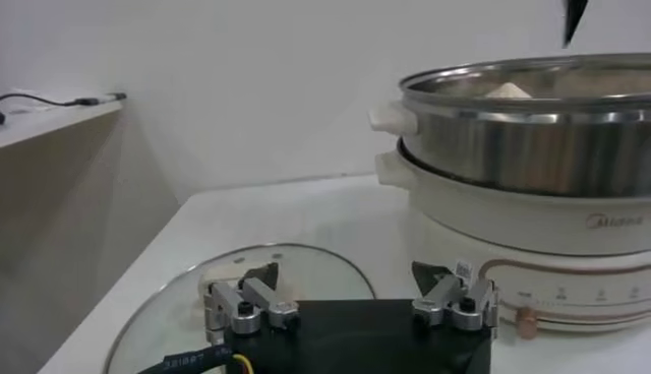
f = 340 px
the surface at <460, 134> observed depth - 28 cm
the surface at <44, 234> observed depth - 77 cm
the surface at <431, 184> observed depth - 33 cm
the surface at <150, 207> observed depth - 75 cm
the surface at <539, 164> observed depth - 25 cm
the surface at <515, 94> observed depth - 40 cm
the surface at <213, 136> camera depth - 69 cm
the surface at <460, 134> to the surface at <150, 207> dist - 70 cm
